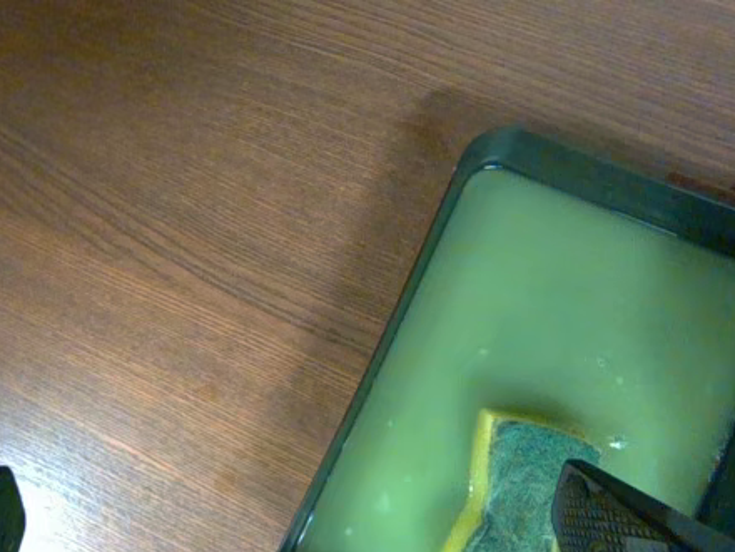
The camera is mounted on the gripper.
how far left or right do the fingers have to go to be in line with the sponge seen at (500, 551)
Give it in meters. right: 0.102 meters
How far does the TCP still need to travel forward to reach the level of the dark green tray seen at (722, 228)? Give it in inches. 7.4 inches
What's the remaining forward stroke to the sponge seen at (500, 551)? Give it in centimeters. 11.1 centimeters
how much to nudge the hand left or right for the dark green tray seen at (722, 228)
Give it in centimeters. right: 21.6 centimeters
